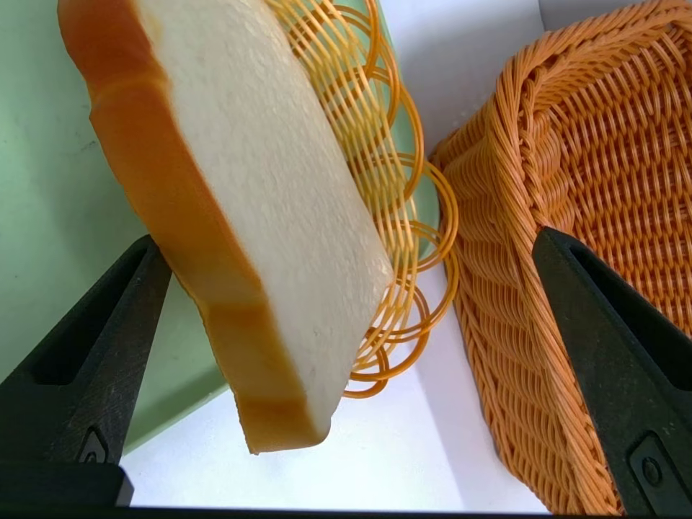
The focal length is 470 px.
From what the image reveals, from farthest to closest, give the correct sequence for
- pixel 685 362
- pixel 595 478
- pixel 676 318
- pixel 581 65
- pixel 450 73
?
pixel 676 318 → pixel 450 73 → pixel 581 65 → pixel 595 478 → pixel 685 362

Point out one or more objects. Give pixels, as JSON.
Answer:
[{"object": "bread", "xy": [258, 215]}]

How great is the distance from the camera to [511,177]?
0.605 feet

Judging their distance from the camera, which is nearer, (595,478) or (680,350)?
(680,350)

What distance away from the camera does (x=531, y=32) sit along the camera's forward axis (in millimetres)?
338

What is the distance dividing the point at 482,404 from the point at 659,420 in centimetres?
24.7

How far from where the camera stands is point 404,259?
20.8cm

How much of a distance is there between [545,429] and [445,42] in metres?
0.23

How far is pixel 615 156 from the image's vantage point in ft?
1.05

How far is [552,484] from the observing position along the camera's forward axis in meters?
0.26

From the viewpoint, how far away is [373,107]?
0.625 feet

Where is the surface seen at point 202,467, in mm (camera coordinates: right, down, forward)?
(-63, 90, 197)

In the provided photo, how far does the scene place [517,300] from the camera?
0.733ft

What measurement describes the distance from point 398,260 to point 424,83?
4.89 inches

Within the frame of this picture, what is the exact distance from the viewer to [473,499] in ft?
1.01

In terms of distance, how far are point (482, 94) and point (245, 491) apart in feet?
0.88

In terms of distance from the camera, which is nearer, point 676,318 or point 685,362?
point 685,362

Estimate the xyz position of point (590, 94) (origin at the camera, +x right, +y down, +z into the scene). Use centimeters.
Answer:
(15.5, -10.5, 30.8)
